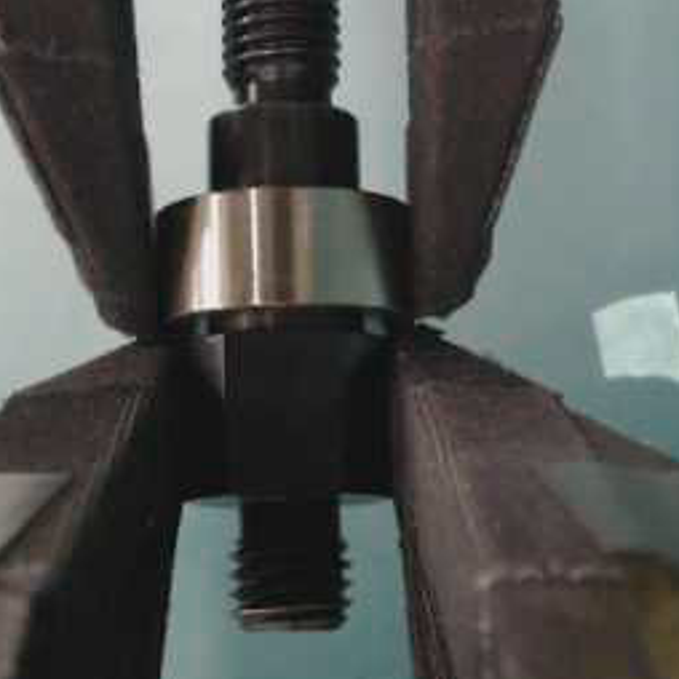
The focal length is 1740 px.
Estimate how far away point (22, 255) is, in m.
0.247
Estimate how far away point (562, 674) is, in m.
0.073
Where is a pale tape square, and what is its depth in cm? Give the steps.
Pixel: (642, 338)
Edge pixels: (632, 294), (649, 381)
Apparent size = sqrt((649 - 632)**2 + (381 - 294)**2) = 89 px
Real size ~ 1.2 cm
Distance = focal length * real size / apparent size = 1740 * 1.2 / 89 = 23.5 cm
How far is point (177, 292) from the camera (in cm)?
15.5
